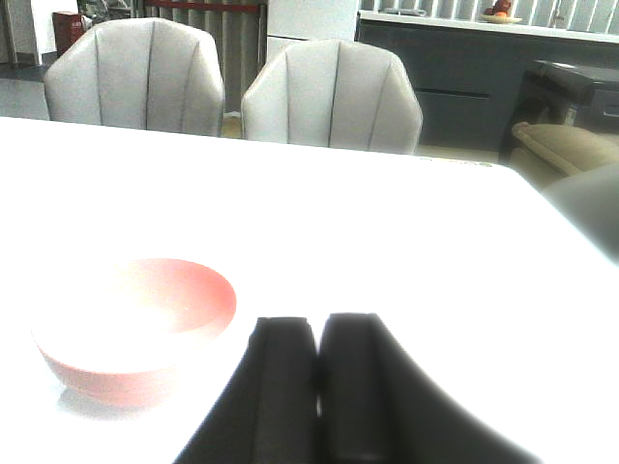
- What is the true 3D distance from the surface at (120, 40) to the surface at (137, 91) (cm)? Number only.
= 14.1
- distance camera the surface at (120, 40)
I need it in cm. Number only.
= 134.0
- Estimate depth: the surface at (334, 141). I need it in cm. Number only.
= 136.3
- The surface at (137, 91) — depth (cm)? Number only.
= 137.6
